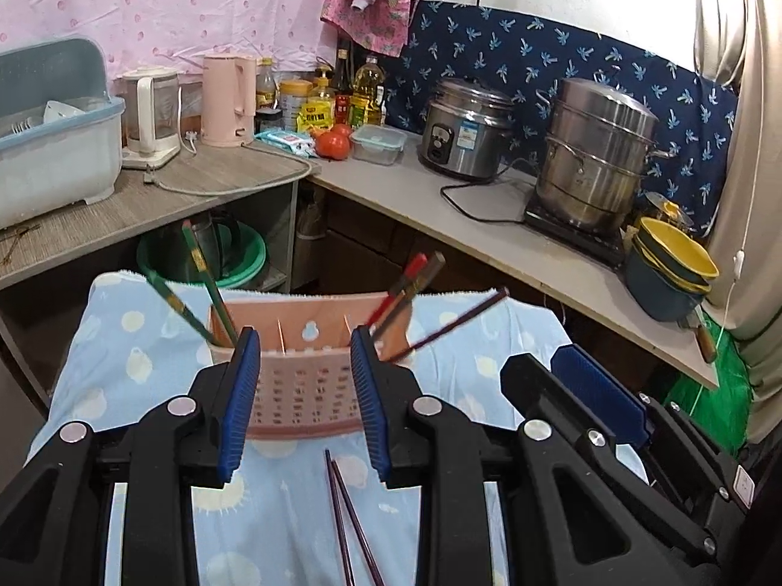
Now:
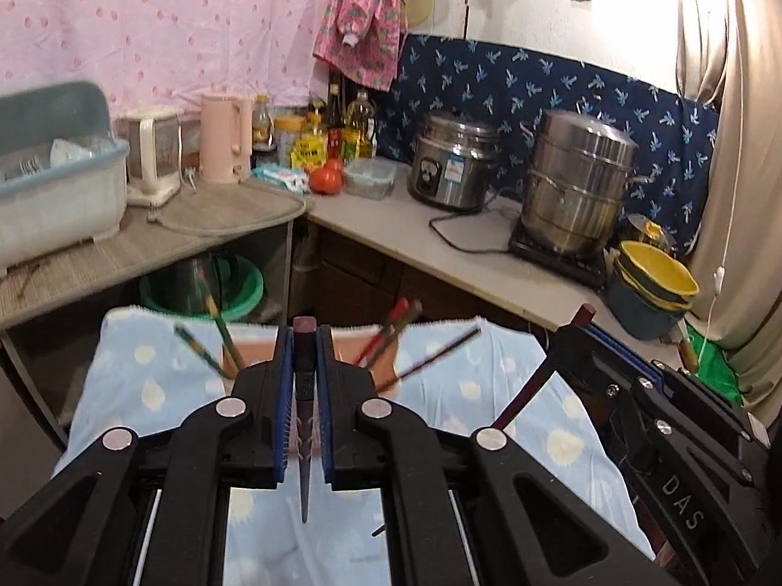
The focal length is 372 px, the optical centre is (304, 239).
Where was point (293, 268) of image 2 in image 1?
[298, 235]
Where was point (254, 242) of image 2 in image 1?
[256, 207]
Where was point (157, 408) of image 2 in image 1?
[142, 379]
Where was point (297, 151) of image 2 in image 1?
[303, 115]
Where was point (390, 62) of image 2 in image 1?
[400, 28]
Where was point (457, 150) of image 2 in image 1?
[471, 116]
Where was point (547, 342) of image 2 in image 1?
[564, 318]
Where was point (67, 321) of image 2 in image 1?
[61, 289]
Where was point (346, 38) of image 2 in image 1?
[355, 2]
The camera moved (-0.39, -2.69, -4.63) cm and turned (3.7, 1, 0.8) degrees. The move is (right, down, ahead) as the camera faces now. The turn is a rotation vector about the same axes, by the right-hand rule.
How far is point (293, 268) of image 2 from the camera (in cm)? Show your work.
Same point in image 1: (298, 235)
Lens distortion: small
With the camera's turn undone = (298, 235) rotated by (-3.7, -1, -0.8) degrees = (292, 259)
Disparity in y = 259 − 268 = -9 px, too small to triangulate
Estimated depth ≈ 114.9 cm
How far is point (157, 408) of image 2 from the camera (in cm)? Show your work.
Same point in image 1: (142, 379)
Lens distortion: too large to triangulate
Estimated depth ≈ 42.1 cm
